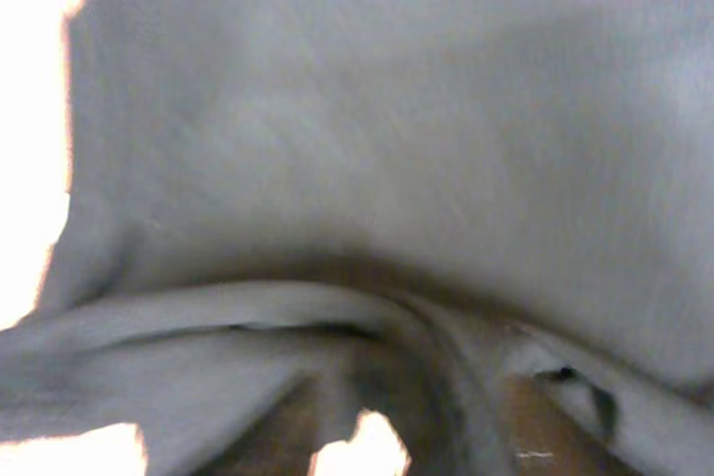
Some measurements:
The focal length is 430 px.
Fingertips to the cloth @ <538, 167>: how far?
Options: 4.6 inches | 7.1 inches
4.6 inches
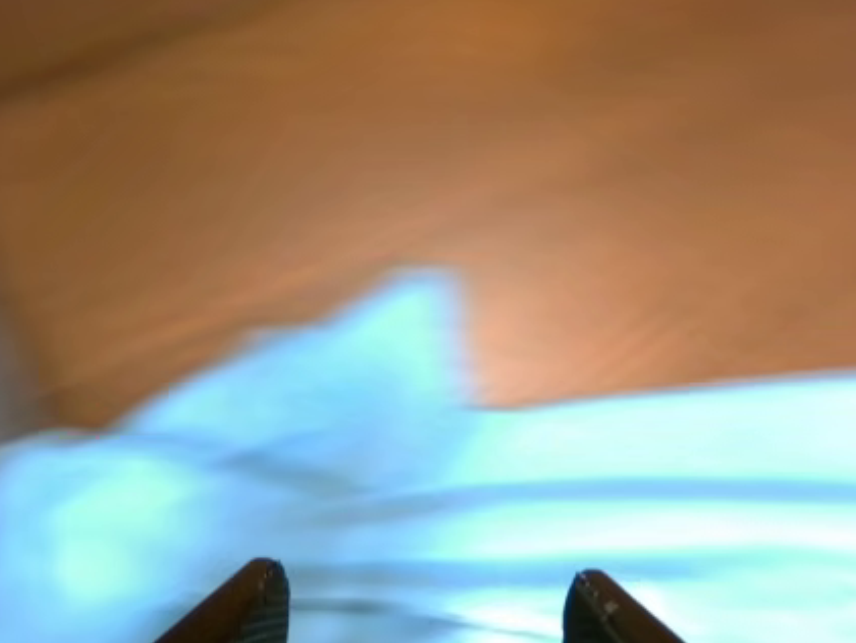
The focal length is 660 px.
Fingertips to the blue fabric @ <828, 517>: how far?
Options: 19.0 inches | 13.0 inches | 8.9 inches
13.0 inches
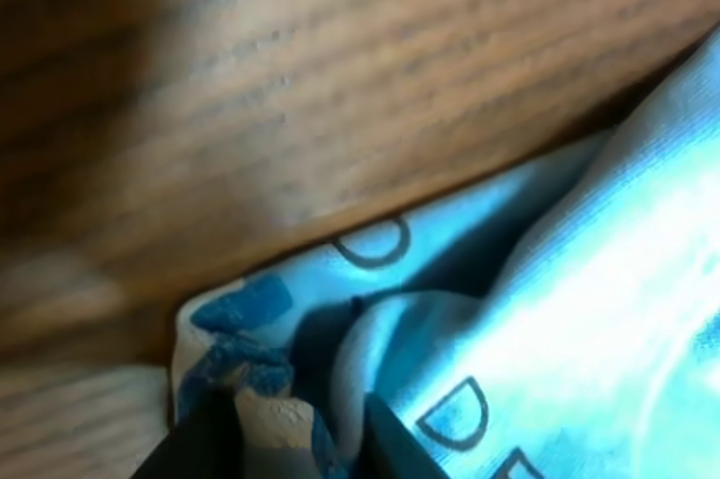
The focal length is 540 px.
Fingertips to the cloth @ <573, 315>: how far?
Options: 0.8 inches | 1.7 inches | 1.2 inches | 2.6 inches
2.6 inches
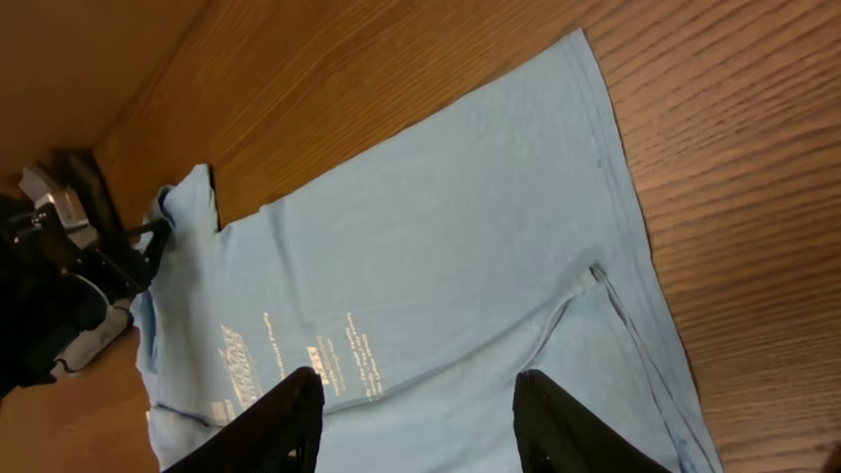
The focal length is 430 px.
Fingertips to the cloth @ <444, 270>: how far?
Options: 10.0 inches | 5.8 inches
10.0 inches
